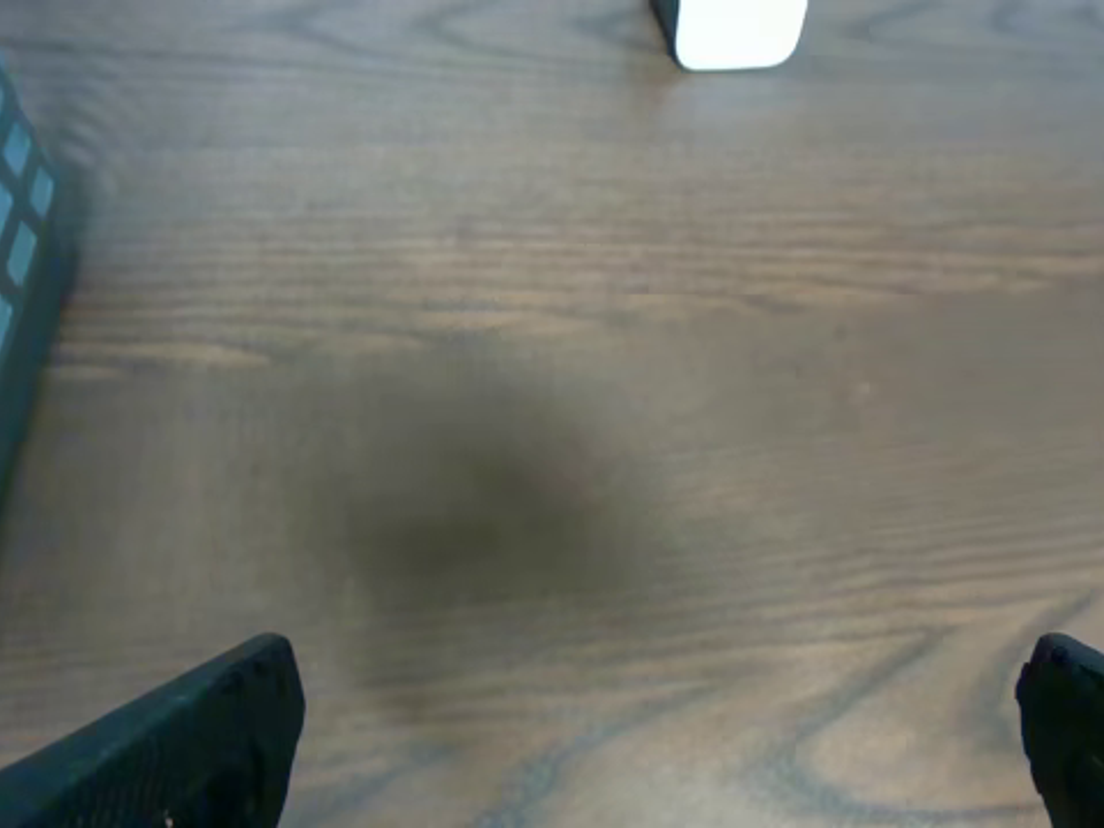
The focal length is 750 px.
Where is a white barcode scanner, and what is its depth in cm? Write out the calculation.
Location: (727, 35)
Endpoints: (665, 35), (799, 35)
Size in pixels = 799 − 665 = 134 px
Real size ≈ 8.9 cm
Depth = focal length × real size / size in pixels = 750 × 8.9 / 134 = 49.8 cm
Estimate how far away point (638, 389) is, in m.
0.375
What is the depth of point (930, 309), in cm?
43.4
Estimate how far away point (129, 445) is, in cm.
32.1
